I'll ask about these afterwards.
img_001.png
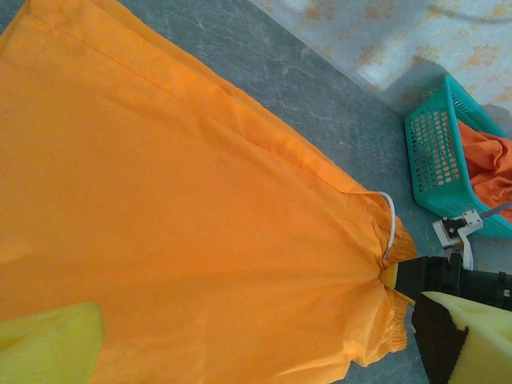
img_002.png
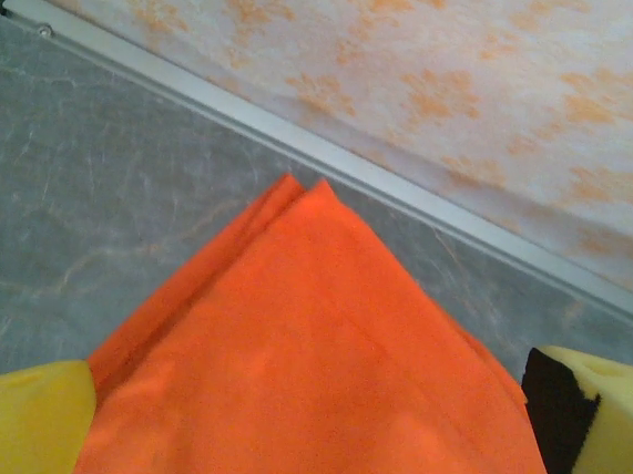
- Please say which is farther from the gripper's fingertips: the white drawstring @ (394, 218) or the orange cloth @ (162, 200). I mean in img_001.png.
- The white drawstring
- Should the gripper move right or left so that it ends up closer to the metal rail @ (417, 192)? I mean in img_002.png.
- Right
